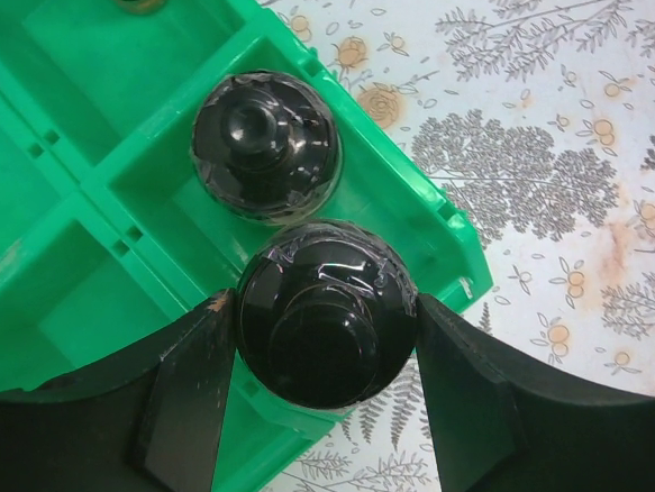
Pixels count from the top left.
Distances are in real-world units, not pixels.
What distance separates pixel (x=144, y=443) from pixel (x=124, y=213)?
Estimated: 0.147 m.
What distance separates pixel (x=417, y=115) from pixel (x=424, y=28)?
Estimated: 0.055 m.
What distance separates pixel (x=375, y=246) from pixel (x=129, y=371)?
Estimated: 0.077 m.
Pixel (x=417, y=115) closer than pixel (x=124, y=213)? Write 1 for yes and 0 for no.
0
Depth to pixel (x=375, y=246), please.
Looks like 0.133 m.
Quick one: pixel (x=129, y=371) or pixel (x=517, y=219), which is farther out from the camera?
That's pixel (x=517, y=219).
In this image, is pixel (x=144, y=443) over 0.06 m away from the camera? Write 1 for yes and 0 for no.
1
